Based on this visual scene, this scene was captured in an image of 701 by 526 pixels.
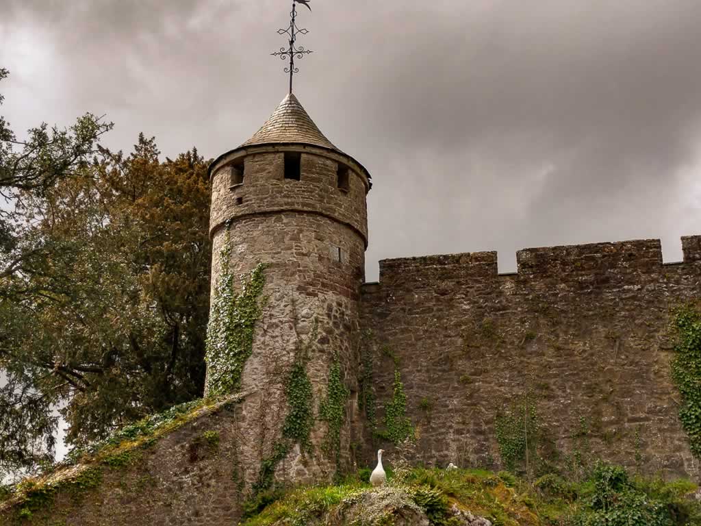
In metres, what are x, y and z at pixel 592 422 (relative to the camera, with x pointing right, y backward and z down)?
(4.70, -16.31, 3.11)

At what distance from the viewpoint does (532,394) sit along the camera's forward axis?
659 inches

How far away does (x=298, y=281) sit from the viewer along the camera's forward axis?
54.6ft

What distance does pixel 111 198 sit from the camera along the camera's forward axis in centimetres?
2341

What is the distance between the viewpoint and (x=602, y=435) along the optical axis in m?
16.2

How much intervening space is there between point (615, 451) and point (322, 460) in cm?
560

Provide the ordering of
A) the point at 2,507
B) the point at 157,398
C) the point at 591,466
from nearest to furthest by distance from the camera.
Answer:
1. the point at 2,507
2. the point at 591,466
3. the point at 157,398

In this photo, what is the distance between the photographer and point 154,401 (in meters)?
20.6

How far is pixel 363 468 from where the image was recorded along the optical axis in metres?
16.6

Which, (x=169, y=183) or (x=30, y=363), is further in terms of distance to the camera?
(x=169, y=183)

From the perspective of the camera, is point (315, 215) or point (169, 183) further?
point (169, 183)

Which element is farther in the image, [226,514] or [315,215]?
[315,215]

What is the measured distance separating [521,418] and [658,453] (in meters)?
2.59

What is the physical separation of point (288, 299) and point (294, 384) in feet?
5.57

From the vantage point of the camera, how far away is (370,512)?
12742 millimetres

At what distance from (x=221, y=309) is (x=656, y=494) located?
29.0ft

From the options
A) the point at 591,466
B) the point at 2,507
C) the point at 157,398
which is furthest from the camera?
the point at 157,398

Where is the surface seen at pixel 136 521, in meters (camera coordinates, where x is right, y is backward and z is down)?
(-3.57, -14.00, 4.31)

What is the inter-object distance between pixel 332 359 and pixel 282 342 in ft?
3.49

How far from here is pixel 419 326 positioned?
57.9 ft

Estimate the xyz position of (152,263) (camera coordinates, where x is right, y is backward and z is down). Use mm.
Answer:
(-5192, -21984, 9)

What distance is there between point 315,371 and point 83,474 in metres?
4.58

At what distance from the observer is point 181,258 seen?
2188cm
